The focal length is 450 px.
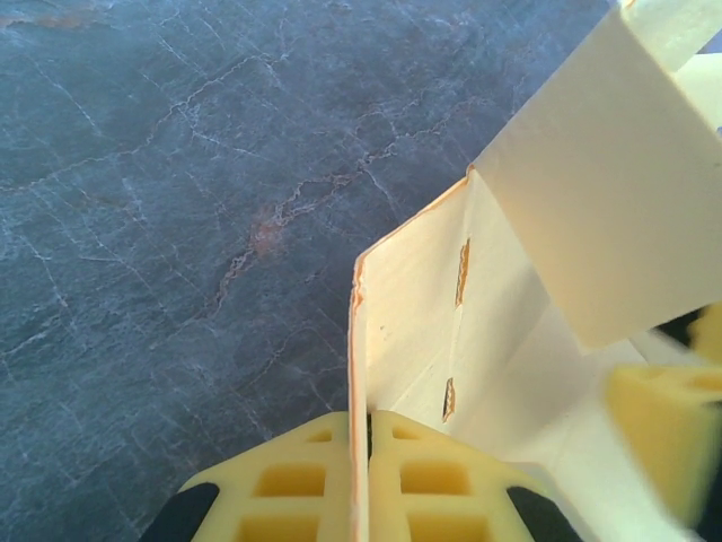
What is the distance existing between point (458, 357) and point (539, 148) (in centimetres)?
7.0

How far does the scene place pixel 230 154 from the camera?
161mm

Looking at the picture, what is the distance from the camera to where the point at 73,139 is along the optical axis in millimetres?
134

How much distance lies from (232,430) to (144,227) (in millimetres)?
65

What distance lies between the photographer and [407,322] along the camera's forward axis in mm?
99

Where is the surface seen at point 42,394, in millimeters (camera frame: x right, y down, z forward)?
(-74, 29, 104)

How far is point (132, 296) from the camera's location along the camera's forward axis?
0.124 metres

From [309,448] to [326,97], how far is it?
166mm

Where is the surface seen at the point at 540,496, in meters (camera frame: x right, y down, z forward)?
(0.026, 0.031, 0.061)

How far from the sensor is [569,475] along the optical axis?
18.2 cm

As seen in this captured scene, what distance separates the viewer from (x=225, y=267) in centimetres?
14.1

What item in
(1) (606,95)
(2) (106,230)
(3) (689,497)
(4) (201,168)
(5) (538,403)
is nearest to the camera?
(1) (606,95)

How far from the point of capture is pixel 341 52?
220 millimetres

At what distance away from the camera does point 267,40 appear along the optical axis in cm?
19.7

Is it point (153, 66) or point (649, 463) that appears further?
point (153, 66)

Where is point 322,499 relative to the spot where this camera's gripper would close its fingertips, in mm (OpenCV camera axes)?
(-6, -4, -33)

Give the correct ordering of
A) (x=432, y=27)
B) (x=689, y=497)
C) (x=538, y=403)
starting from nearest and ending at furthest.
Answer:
1. (x=689, y=497)
2. (x=538, y=403)
3. (x=432, y=27)

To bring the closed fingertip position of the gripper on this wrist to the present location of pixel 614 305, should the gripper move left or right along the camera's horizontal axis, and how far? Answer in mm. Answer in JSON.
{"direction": "right", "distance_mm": 47}

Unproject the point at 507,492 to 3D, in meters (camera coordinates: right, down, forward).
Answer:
(0.021, 0.031, 0.061)

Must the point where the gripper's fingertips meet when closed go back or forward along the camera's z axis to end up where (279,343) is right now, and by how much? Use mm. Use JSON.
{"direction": "forward", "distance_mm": 46}

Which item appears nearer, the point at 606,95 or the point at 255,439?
the point at 606,95

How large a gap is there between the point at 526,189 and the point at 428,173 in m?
0.129

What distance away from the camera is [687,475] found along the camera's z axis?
10.4 cm

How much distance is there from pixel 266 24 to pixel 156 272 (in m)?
0.135

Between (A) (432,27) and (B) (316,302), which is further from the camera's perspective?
(A) (432,27)

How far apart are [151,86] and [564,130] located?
0.140m

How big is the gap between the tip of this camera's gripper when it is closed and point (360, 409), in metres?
0.015
